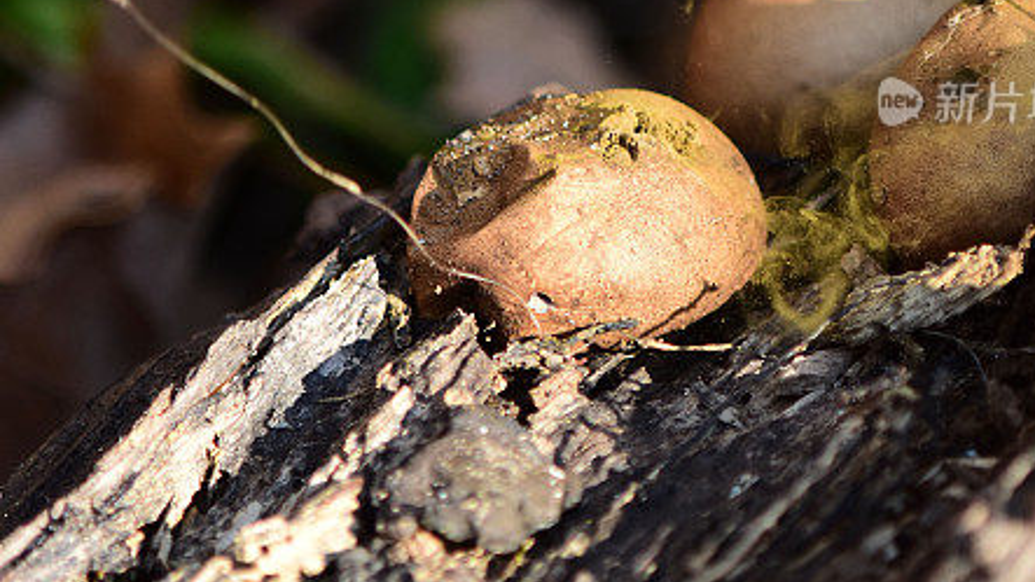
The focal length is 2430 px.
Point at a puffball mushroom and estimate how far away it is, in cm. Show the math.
Pixel: (589, 216)
Edges: (412, 225), (762, 211)
Size in pixels = √((762 - 412)² + (225 - 211)²) = 350 px
Actual size ≈ 2.9 cm
Depth = focal length · actual size / size in pixels = 2430 · 2.9 / 350 = 20.1 cm
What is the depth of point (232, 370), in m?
0.207
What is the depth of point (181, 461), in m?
0.200
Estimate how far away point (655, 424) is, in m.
0.199
